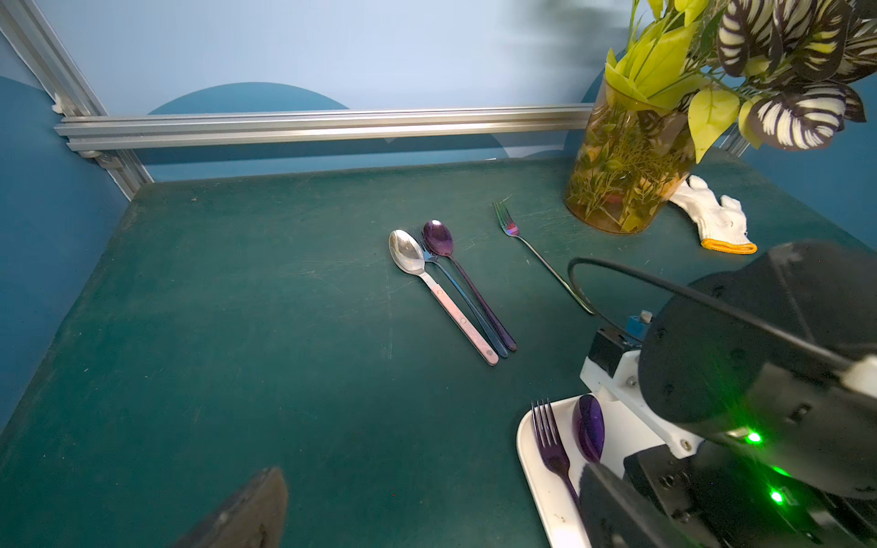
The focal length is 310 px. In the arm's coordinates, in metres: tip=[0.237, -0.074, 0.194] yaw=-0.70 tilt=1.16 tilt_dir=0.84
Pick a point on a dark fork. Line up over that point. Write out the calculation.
Dark fork: pixel (502, 351)
Going straight down, the gripper lands at: (417, 523)
Error right in the picture ≈ 0.087 m
Error up in the picture ≈ 0.142 m
Picture right, in the arm's axes = (cos(yaw), sin(yaw)) = (cos(-0.70), sin(-0.70)) = (0.765, -0.644)
Picture up, in the arm's axes = (-sin(yaw), cos(yaw)) = (0.644, 0.765)
Move = error right · picture right + error up · picture up = 0.087 · (0.765, -0.644) + 0.142 · (0.644, 0.765) = (0.158, 0.053) m
New position = tip + move = (0.237, -0.074) + (0.158, 0.053) = (0.395, -0.021) m
Length of the move = √(0.158² + 0.053²) = 0.167 m
Lined up to begin with (within 0.02 m)? 0.167 ≥ 0.02, so no
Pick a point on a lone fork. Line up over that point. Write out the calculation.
Lone fork: pixel (506, 223)
Going straight down, the gripper lands at: (417, 523)
Error right in the picture ≈ 0.122 m
Error up in the picture ≈ 0.344 m
Picture right, in the arm's axes = (cos(yaw), sin(yaw)) = (cos(-0.70), sin(-0.70)) = (0.765, -0.644)
Picture up, in the arm's axes = (-sin(yaw), cos(yaw)) = (0.644, 0.765)
Move = error right · picture right + error up · picture up = 0.122 · (0.765, -0.644) + 0.344 · (0.644, 0.765) = (0.315, 0.185) m
New position = tip + move = (0.237, -0.074) + (0.315, 0.185) = (0.552, 0.111) m
Length of the move = √(0.315² + 0.185²) = 0.365 m
Lined up to begin with (within 0.02 m)? 0.365 ≥ 0.02, so no
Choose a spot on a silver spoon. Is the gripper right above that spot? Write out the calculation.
Silver spoon: pixel (407, 251)
Going straight down, the gripper lands at: (417, 523)
Error right in the picture ≈ -0.022 m
Error up in the picture ≈ 0.261 m
Picture right, in the arm's axes = (cos(yaw), sin(yaw)) = (cos(-0.70), sin(-0.70)) = (0.765, -0.644)
Picture up, in the arm's axes = (-sin(yaw), cos(yaw)) = (0.644, 0.765)
Move = error right · picture right + error up · picture up = -0.022 · (0.765, -0.644) + 0.261 · (0.644, 0.765) = (0.151, 0.214) m
New position = tip + move = (0.237, -0.074) + (0.151, 0.214) = (0.388, 0.140) m
Length of the move = √(0.151² + 0.214²) = 0.262 m
Lined up (within 0.02 m)? 0.262 ≥ 0.02, so no
